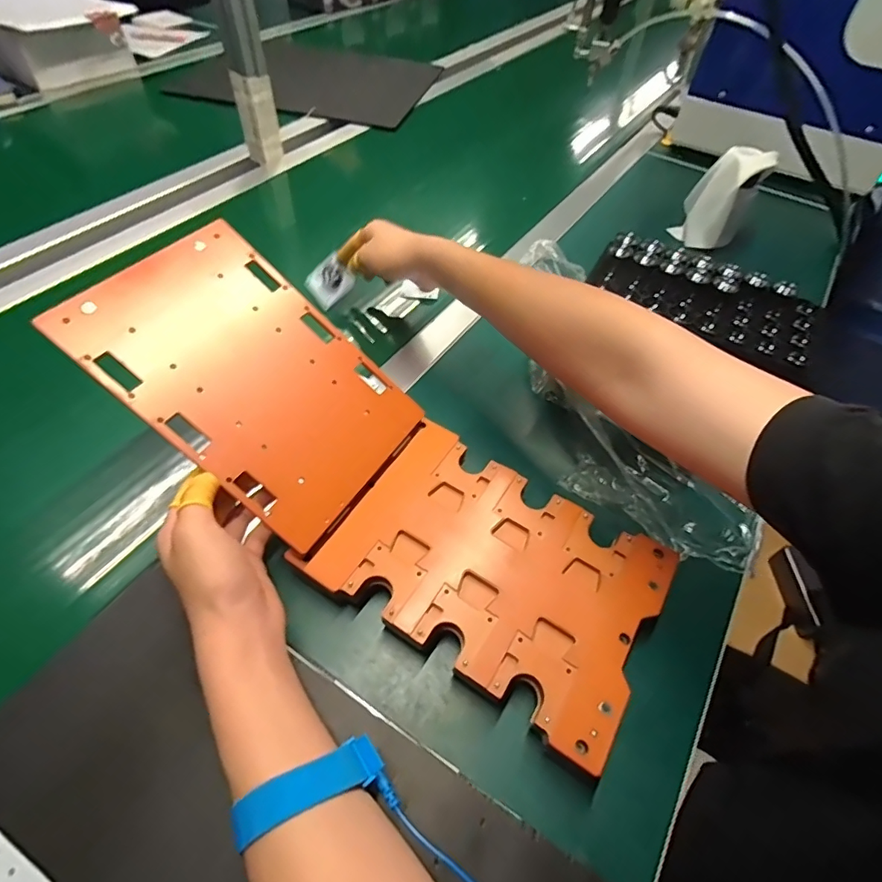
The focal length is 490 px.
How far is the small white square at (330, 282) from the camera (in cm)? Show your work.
Opposite edges: (314, 299), (349, 268)
Physical size ≈ 5.5 cm
Apparent size = √((349 - 314)² + (299 - 268)²) = 47 px
Distance from the camera = focal length · physical size / apparent size = 490 · 5.5 / 47 = 57.3 cm
